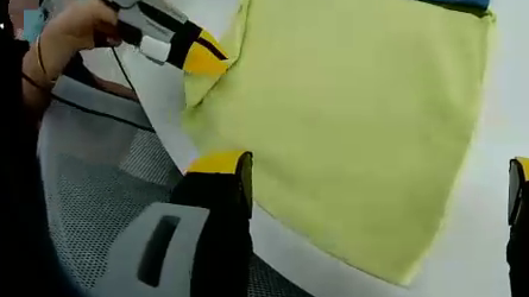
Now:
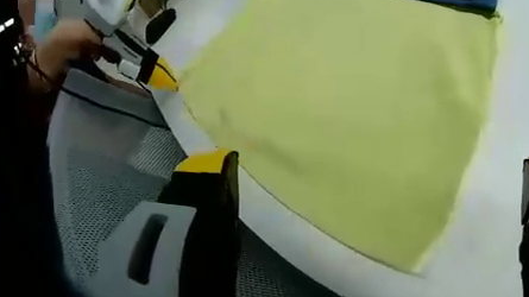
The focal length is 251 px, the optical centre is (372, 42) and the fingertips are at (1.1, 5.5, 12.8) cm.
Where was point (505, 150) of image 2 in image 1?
[497, 153]
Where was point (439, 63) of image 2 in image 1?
[429, 64]
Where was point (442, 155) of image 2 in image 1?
[432, 160]
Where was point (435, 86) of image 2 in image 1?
[426, 87]
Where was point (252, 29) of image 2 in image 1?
[238, 28]
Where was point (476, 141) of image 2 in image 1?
[467, 145]
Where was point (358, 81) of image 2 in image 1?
[345, 84]
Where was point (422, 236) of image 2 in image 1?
[413, 246]
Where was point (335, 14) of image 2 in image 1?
[321, 13]
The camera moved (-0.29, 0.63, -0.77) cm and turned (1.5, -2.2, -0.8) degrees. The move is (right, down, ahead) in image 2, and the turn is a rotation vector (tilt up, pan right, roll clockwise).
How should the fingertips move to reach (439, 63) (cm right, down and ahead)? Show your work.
In image 1: (429, 64)
Lens distortion: small
With the camera's turn undone = (429, 64) rotated by (-1.5, 2.2, 0.8) degrees = (439, 72)
Parallax in y = 72 - 63 = 9 px, too small to triangulate
Estimated depth: about 21.4 cm
Right of the camera: about 5.9 cm
Down from the camera: about 1.9 cm
From the fingertips = (right, down, depth) - fingertips = (5.9, 1.9, 21.4) - (1.1, 5.5, 12.8) = (4.8, -3.6, 8.6) cm
Between the fingers? no
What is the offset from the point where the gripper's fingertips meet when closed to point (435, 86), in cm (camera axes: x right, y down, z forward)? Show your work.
In image 1: (426, 87)
Lens distortion: small
With the camera's turn undone = (426, 87) rotated by (-1.5, 2.2, 0.8) degrees = (436, 95)
Parallax in y = 95 - 86 = 9 px, too small to triangulate
Estimated depth: about 19.9 cm
Right of the camera: about 5.2 cm
Down from the camera: about 3.6 cm
From the fingertips = (right, down, depth) - fingertips = (5.2, 3.6, 19.9) - (1.1, 5.5, 12.8) = (4.1, -1.9, 7.1) cm
Between the fingers? no
